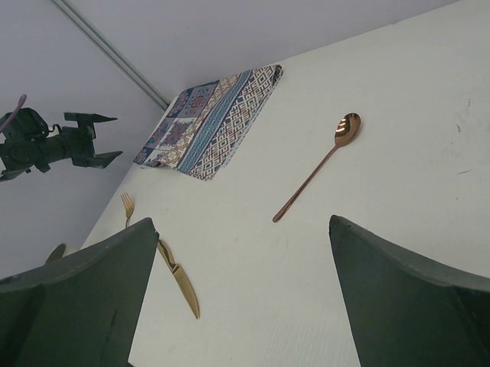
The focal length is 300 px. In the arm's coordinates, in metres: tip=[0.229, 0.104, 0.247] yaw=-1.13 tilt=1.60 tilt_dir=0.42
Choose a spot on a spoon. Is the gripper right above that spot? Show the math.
Spoon: pixel (349, 125)
Where the gripper would land: (375, 334)
Offset right in the picture ≈ 0.047 m (measured in the arm's xy plane; from this camera angle, the point appears left of the landing spot)
Offset up in the picture ≈ 0.280 m
Picture right, in the arm's axes = (cos(yaw), sin(yaw)) = (cos(-1.13), sin(-1.13)) = (0.427, -0.904)
Picture up, in the arm's axes = (-sin(yaw), cos(yaw)) = (0.904, 0.427)
Move = offset right × picture right + offset up × picture up = 0.047 × (0.427, -0.904) + 0.280 × (0.904, 0.427) = (0.273, 0.077) m
New position = tip + move = (0.229, 0.104) + (0.273, 0.077) = (0.502, 0.181) m
Distance to move = √(0.273² + 0.077²) = 0.284 m
Lined up (within 0.02 m)? 0.284 ≥ 0.02, so no
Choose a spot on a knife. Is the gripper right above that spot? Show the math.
Knife: pixel (179, 274)
Where the gripper would land: (375, 334)
Offset right in the picture ≈ -0.289 m
Offset up in the picture ≈ 0.138 m
Picture right, in the arm's axes = (cos(yaw), sin(yaw)) = (cos(-1.13), sin(-1.13)) = (0.427, -0.904)
Picture up, in the arm's axes = (-sin(yaw), cos(yaw)) = (0.904, 0.427)
Move = offset right × picture right + offset up × picture up = -0.289 × (0.427, -0.904) + 0.138 × (0.904, 0.427) = (0.001, 0.320) m
New position = tip + move = (0.229, 0.104) + (0.001, 0.320) = (0.230, 0.424) m
Distance to move = √(0.001² + 0.320²) = 0.320 m
Lined up (within 0.02 m)? 0.320 ≥ 0.02, so no
